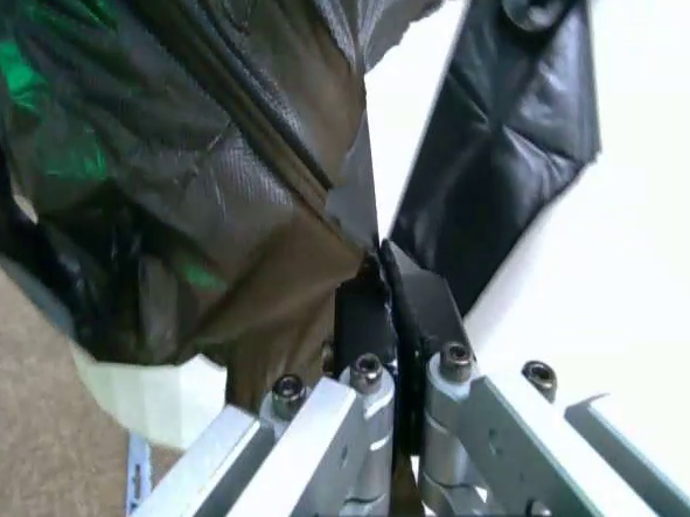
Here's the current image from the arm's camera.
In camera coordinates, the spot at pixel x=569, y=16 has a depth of 34.6 cm.
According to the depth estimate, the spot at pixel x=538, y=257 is 34.0 cm from the camera.
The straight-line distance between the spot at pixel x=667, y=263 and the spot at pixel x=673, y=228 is 2.2 cm.
